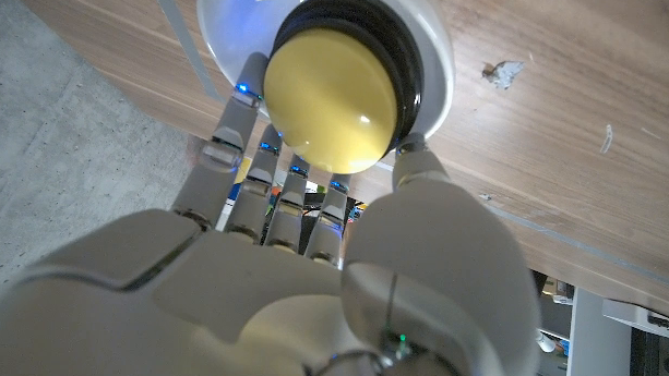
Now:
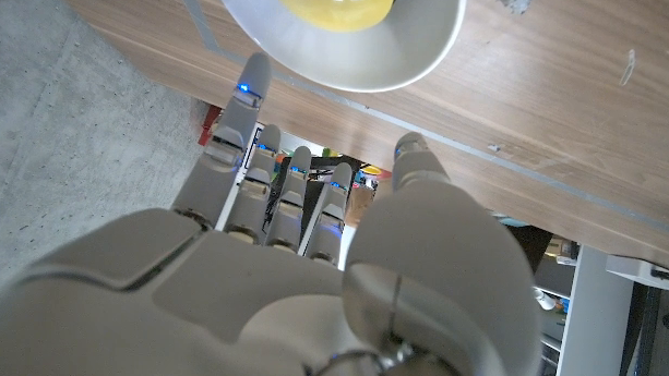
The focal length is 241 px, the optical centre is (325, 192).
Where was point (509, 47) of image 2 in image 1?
[495, 114]
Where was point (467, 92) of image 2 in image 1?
[457, 148]
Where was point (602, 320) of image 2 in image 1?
[605, 365]
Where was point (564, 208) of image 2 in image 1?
[557, 254]
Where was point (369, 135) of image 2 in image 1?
[362, 177]
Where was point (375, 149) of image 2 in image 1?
[369, 190]
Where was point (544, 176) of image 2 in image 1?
[535, 224]
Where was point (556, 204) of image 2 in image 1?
[548, 250]
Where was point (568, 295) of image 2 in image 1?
[567, 337]
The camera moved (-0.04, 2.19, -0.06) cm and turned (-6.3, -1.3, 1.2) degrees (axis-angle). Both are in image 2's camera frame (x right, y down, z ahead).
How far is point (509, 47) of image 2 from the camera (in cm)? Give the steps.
Match in image 1: (495, 114)
Lens distortion: small, but non-square pixels can throw off triangulation
Depth by eye ≈ 19.2 cm
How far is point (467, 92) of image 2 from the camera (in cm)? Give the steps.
Match in image 1: (457, 148)
Lens distortion: small, but non-square pixels can throw off triangulation
Depth by eye ≈ 25.5 cm
